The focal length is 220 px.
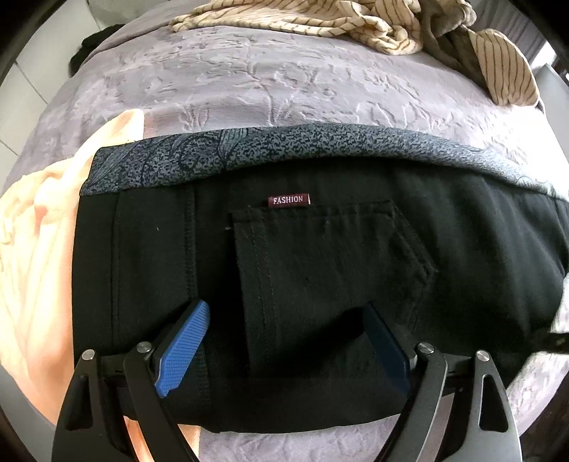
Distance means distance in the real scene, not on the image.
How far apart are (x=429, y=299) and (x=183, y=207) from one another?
16.5 centimetres

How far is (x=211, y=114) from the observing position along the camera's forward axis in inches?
6.56

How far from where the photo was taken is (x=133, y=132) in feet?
0.491

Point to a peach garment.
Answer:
(38,248)

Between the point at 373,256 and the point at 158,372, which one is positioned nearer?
the point at 158,372

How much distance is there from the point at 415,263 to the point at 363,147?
0.079 m

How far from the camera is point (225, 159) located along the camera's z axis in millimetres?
119

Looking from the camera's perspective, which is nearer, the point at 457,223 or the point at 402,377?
the point at 402,377

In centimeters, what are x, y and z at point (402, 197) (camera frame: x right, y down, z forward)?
(7.7, -2.8, 12.7)

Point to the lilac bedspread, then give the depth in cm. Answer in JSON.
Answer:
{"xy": [248, 82], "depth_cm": 17.8}

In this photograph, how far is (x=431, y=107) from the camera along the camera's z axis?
0.590 feet

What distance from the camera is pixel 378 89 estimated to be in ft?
0.592

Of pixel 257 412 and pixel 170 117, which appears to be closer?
pixel 257 412

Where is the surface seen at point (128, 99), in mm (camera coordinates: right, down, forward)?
(-201, -183, 184)

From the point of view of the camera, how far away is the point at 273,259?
0.117 metres

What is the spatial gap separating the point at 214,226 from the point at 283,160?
2.21 inches

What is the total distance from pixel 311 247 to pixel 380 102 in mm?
177

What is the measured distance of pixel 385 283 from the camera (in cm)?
11.5

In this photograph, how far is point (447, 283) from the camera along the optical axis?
0.381 feet
